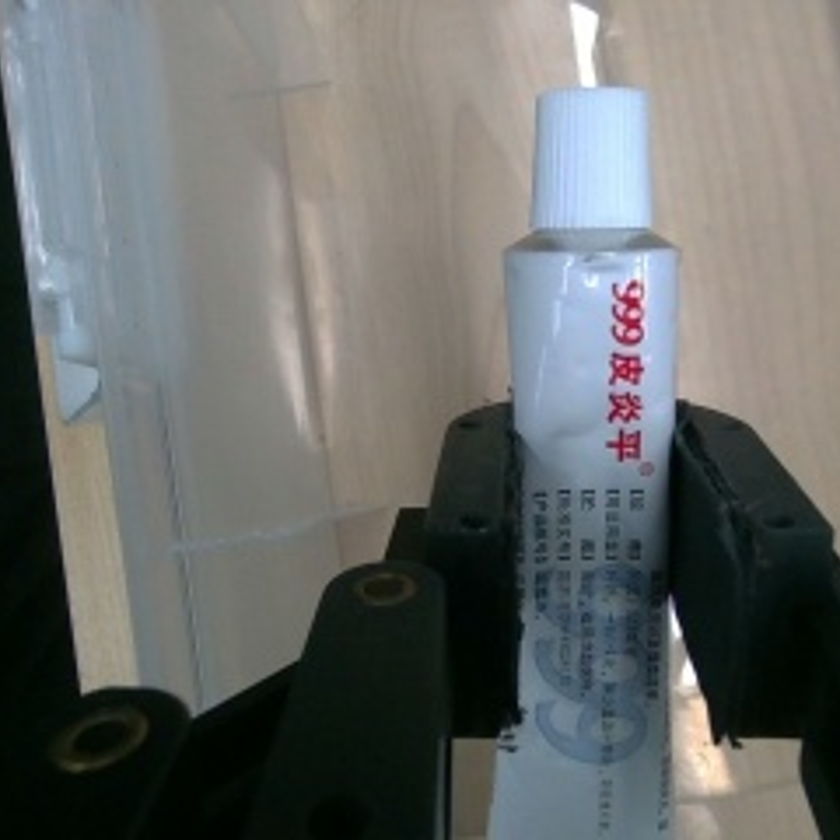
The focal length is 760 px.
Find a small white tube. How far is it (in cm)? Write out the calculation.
Pixel: (593, 271)
Edge pixels: (527, 463), (667, 465)
Span in the image = √((667 - 527)² + (465 - 463)²) = 140 px
True span ≈ 1.7 cm
Depth = focal length · true span / span in the image = 760 · 1.7 / 140 = 9.2 cm
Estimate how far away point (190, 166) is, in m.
0.209
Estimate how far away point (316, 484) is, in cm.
20.6
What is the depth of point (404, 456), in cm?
20.7
